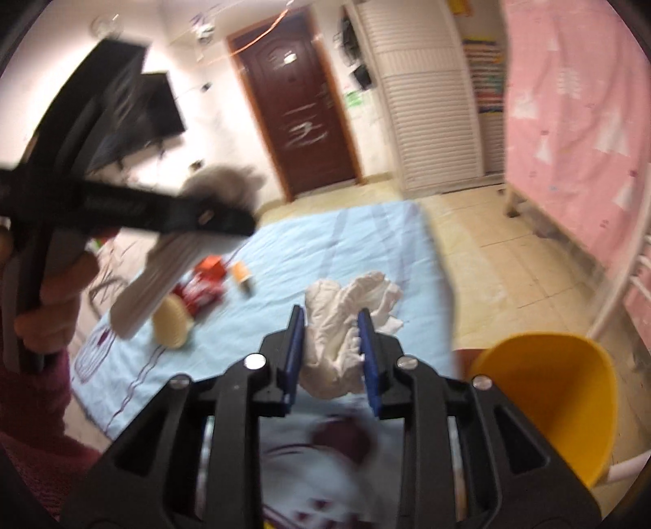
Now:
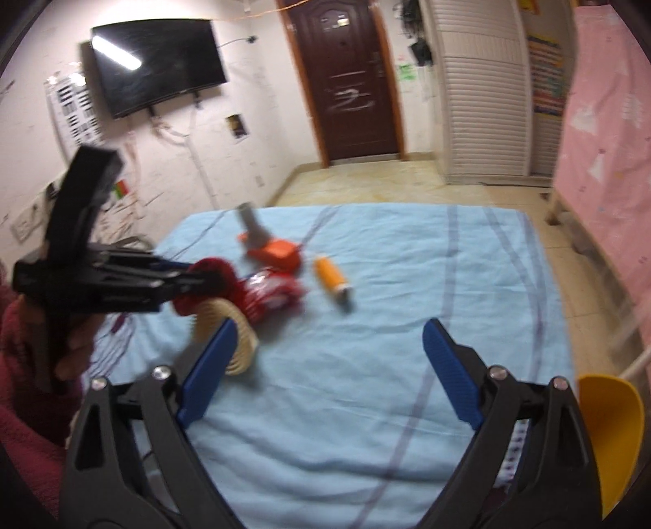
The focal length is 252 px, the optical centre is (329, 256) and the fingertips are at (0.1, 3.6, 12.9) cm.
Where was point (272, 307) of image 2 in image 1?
[202, 304]
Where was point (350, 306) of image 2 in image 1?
[252, 292]
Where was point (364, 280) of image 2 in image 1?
[265, 274]
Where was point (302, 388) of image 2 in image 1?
[215, 346]
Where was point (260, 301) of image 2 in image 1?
[193, 301]
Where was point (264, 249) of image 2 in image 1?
[200, 264]
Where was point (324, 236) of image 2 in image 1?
[245, 251]
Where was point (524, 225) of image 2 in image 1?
[408, 210]
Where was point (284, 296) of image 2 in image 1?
[209, 295]
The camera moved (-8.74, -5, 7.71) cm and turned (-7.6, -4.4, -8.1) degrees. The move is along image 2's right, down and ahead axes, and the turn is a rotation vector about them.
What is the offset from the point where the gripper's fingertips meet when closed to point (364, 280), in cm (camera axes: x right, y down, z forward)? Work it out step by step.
In image 1: (265, 274)
Lens distortion: small
With the camera's turn undone = (265, 274) rotated by (7.6, 4.4, 8.1) degrees = (286, 233)
Disparity in x = 286 - 364 = -78 px
Pixels from centre = 286 - 329 = -43 px
Depth = (focal length · move right - pixels from centre · move ahead) / disparity = (252 · (-8.74) - (-43) · 7.71) / (-78) = (-2202.48 - (-331.53)) / (-78) = -1870.95 / (-78) = 24.0 cm
Right of the camera = (x - centre x) · depth / focal length = (364 - 329) · 24.0 / 252 = 3.3 cm
Down from the camera = (y - centre y) · depth / focal length = (280 - 256) · 24.0 / 252 = 2.3 cm
From the fingertips = (right, down, depth) - fingertips = (3.3, 2.3, 24.0) - (0.1, 3.6, 12.9) = (3.2, -1.3, 11.1) cm
Is that point where the fingertips would close? no
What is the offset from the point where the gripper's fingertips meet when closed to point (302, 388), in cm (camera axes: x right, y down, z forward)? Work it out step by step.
In image 1: (215, 346)
Lens distortion: significant, but it mostly cancels in the depth
With the camera's turn undone = (215, 346) rotated by (7.6, 4.4, 8.1) degrees = (232, 293)
Disparity in y = 293 - 388 = -95 px
Pixels from centre = 293 - 256 = 37 px
Depth = (focal length · move down - pixels from centre · move ahead) / disparity = (252 · (-5) - 37 · 7.71) / (-95) = (-1260 - 285.27) / (-95) = -1545.27 / (-95) = 16.3 cm
Right of the camera ≈ -2.0 cm
Down from the camera ≈ 9.6 cm
From the fingertips = (right, down, depth) - fingertips = (-2.0, 9.6, 16.3) - (0.1, 3.6, 12.9) = (-2.1, 6.0, 3.4) cm
Is that point where the fingertips would close? no
